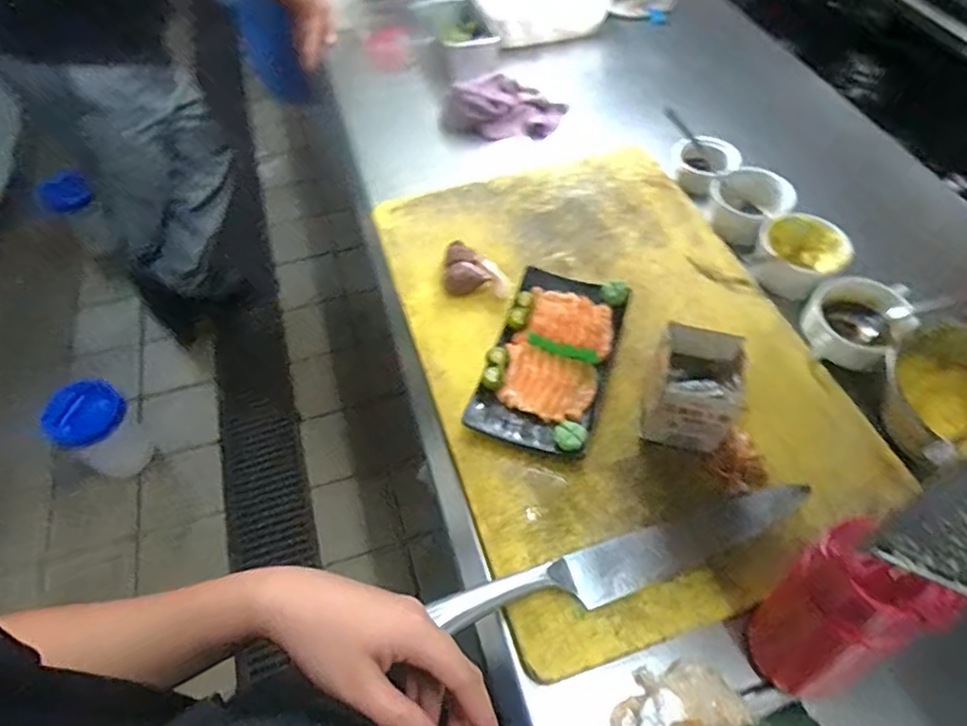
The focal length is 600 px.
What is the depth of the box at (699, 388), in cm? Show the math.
Endpoints: (710, 329), (684, 449)
Physical size ≈ 11.5 cm
Size in pixels = √((710 - 684)² + (449 - 329)²) = 123 px
Distance from the camera = focal length · physical size / size in pixels = 600 · 11.5 / 123 = 56.1 cm
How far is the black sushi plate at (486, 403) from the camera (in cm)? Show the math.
Endpoints: (580, 280), (519, 447)
Physical size ≈ 18.3 cm
Size in pixels = √((580 - 519)² + (447 - 280)²) = 178 px
Distance from the camera = focal length · physical size / size in pixels = 600 · 18.3 / 178 = 61.7 cm
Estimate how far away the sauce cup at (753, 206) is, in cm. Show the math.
Endpoints: (709, 203), (796, 203)
Physical size ≈ 11.1 cm
Size in pixels = 796 - 709 = 87 px
Distance from the camera = focal length · physical size / size in pixels = 600 · 11.1 / 87 = 76.6 cm
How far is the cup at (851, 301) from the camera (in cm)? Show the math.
Endpoints: (798, 323), (919, 323)
Physical size ≈ 12.8 cm
Size in pixels = 919 - 798 = 121 px
Distance from the camera = focal length · physical size / size in pixels = 600 · 12.8 / 121 = 63.5 cm
